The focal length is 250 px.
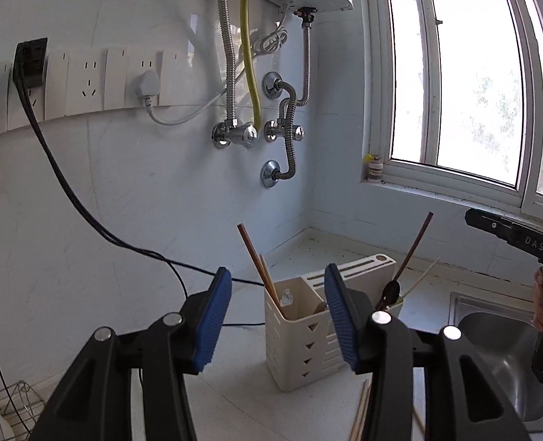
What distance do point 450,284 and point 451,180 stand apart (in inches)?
11.47

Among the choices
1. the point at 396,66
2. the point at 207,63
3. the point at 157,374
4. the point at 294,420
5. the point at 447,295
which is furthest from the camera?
the point at 396,66

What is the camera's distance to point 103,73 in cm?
21.8

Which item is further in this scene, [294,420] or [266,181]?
[266,181]

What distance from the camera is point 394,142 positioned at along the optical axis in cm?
65.2

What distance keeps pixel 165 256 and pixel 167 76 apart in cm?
29.7

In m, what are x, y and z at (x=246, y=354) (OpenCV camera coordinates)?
(-0.046, 0.239, 0.388)

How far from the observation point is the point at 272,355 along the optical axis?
12.63 inches

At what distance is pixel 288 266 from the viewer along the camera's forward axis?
65.8cm

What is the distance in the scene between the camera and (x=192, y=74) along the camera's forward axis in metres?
0.331

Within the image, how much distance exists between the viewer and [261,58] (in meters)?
0.439

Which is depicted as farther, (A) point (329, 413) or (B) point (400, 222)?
(B) point (400, 222)

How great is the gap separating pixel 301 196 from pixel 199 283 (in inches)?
15.35

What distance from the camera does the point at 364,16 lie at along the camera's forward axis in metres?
0.479

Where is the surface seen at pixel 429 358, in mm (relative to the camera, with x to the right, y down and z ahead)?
(51, 46, 57)

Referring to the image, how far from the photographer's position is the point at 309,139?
675mm

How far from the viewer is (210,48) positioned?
0.338 m

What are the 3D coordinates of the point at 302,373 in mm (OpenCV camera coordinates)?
(43, 222, 301)

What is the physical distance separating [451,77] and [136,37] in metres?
0.789

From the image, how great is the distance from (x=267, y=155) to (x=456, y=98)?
598 mm

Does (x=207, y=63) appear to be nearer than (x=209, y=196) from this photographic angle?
Yes

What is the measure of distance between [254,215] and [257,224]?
2.7cm

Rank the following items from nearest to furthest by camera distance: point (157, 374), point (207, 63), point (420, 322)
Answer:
point (157, 374) < point (207, 63) < point (420, 322)
